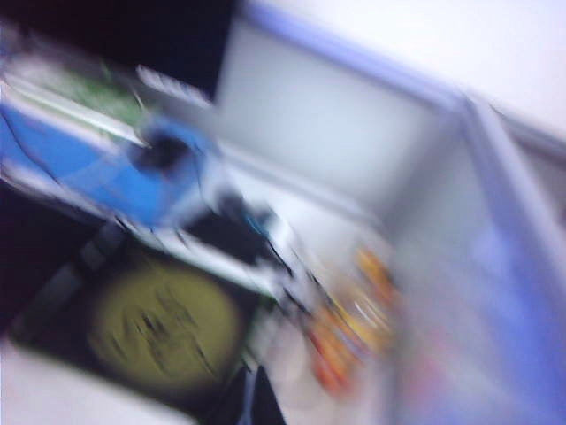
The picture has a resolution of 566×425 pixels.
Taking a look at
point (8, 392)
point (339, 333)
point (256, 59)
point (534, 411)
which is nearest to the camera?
point (534, 411)

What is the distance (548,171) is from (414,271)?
36.7 cm

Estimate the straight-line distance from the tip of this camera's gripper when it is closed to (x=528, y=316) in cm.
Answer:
28.2

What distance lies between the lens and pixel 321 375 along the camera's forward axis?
66.2 cm

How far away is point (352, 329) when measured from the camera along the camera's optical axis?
59.3 centimetres

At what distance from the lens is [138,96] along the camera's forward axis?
82.5cm

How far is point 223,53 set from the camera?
2.150ft

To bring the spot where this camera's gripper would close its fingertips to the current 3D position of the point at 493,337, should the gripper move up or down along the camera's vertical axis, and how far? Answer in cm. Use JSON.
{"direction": "down", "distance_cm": 7.1}

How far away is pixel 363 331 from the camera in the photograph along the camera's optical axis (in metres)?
0.58

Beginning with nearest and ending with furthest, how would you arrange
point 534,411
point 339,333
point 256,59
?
point 534,411 → point 339,333 → point 256,59

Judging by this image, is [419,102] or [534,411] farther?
[419,102]

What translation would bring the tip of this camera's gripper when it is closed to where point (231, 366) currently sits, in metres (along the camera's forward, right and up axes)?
(0.473, -0.071, -0.181)

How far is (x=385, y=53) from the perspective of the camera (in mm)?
709

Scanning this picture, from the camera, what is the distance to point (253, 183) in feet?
2.85

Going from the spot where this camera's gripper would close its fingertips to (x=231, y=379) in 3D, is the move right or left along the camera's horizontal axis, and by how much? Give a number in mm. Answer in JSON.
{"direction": "left", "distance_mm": 69}

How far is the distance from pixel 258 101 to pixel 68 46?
1.126 feet

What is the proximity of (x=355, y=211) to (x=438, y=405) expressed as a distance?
0.48 m

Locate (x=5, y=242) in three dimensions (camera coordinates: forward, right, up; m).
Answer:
(0.583, -0.408, -0.045)

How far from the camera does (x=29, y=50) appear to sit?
0.79m

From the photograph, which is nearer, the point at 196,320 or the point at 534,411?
the point at 534,411

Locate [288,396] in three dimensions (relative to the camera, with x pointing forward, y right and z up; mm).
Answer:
(634, 1, -290)

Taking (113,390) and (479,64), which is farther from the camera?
(479,64)

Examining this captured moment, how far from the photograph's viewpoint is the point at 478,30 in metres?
0.66

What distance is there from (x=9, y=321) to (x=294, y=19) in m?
0.63

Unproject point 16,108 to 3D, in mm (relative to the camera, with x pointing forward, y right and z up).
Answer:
(671, -452, 171)

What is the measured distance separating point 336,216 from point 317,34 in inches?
13.97

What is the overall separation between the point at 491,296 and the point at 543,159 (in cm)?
49.7
